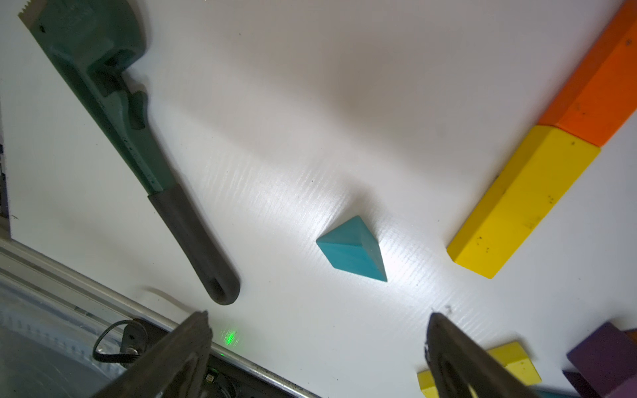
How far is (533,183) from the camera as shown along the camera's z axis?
0.128 m

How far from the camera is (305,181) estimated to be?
0.528 ft

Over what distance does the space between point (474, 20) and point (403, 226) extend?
119 millimetres

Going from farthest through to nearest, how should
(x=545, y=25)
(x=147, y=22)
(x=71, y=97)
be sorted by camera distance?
(x=71, y=97), (x=147, y=22), (x=545, y=25)

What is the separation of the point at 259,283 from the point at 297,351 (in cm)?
8.2

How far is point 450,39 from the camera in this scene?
12.2 centimetres

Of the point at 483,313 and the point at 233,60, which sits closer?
the point at 233,60

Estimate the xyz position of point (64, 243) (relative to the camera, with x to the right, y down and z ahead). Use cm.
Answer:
(-24.5, 4.1, 21.5)

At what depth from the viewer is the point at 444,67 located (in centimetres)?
12.7

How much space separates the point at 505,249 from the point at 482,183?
42 millimetres

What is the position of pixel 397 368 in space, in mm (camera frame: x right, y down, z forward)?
(76, 151, 210)

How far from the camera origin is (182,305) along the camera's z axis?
22.1 cm

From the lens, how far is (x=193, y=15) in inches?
5.32

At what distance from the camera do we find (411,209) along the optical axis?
0.515 feet

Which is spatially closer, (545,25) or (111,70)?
(545,25)

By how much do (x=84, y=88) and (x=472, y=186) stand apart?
25.6 centimetres

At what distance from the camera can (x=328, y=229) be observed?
171 millimetres
